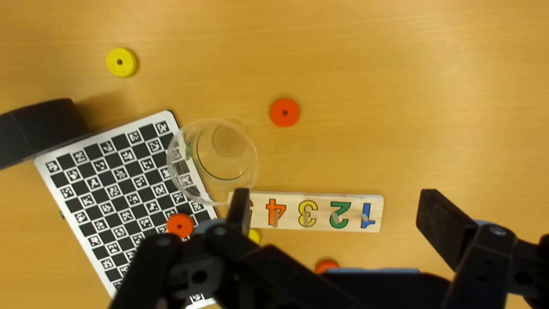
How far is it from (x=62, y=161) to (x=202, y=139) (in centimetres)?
19.0

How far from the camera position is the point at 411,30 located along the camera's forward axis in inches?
15.19

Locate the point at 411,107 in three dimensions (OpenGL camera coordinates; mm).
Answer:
(177, 64, -411)

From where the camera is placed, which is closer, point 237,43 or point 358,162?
point 237,43

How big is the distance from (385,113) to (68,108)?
389 mm

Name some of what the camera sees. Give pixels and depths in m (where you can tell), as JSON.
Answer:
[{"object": "numbered wooden peg board", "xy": [324, 214], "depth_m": 0.442}, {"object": "clear tapered cup", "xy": [223, 163]}]

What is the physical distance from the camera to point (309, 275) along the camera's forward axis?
8.6cm

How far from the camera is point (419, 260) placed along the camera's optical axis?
0.47 meters

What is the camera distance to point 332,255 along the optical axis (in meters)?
0.47

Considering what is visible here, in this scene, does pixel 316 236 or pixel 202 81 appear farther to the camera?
pixel 316 236

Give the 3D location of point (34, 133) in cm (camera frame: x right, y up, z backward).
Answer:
(-25.2, 2.4, -32.8)

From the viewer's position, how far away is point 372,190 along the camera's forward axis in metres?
0.44

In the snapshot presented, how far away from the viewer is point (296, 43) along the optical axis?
39.4 centimetres

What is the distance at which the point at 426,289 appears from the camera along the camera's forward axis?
0.09 m

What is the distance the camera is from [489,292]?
7.9cm

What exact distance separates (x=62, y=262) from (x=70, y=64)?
0.987ft

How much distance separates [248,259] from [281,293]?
16mm
